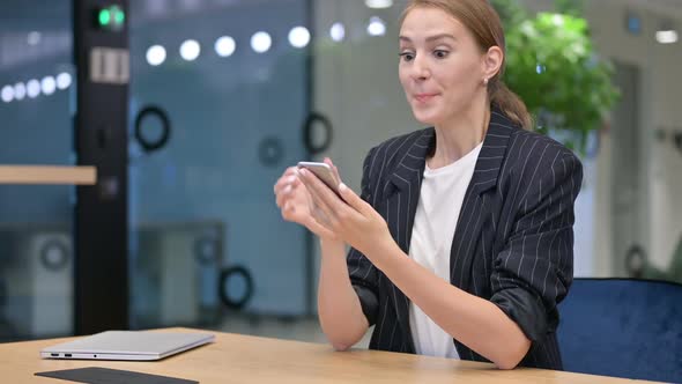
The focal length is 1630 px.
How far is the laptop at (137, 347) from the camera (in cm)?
243.9
